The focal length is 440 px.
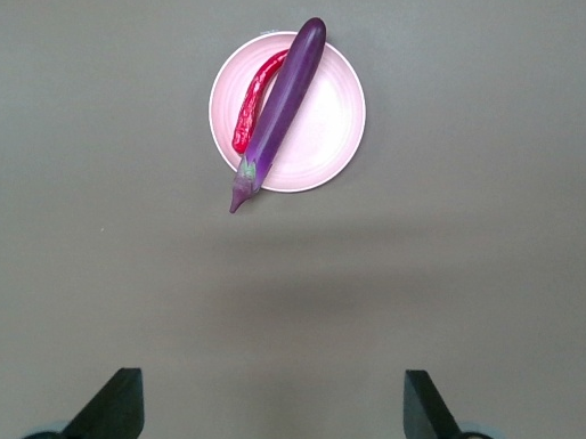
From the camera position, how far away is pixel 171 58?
22.70 inches

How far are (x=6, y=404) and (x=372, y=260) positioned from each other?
2.018ft

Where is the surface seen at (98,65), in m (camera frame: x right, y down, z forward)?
(-0.258, -0.204, 0.585)

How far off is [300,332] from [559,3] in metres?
0.542

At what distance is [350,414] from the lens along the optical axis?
2.162 feet

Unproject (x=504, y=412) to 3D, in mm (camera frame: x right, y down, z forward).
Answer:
(308, 281, 637)

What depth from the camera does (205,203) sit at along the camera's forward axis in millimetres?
613

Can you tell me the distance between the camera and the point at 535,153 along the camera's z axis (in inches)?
22.11

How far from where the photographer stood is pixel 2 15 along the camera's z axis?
58.2 centimetres

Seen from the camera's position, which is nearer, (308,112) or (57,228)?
(308,112)

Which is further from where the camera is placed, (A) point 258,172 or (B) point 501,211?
(B) point 501,211

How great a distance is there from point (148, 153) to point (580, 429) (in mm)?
733

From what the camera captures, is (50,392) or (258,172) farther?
(50,392)

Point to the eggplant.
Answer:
(281, 112)

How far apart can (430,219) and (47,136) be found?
1.760 ft

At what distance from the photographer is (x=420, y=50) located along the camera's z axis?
0.549 m

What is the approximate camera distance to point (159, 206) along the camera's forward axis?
619 mm

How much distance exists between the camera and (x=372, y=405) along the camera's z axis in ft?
2.142
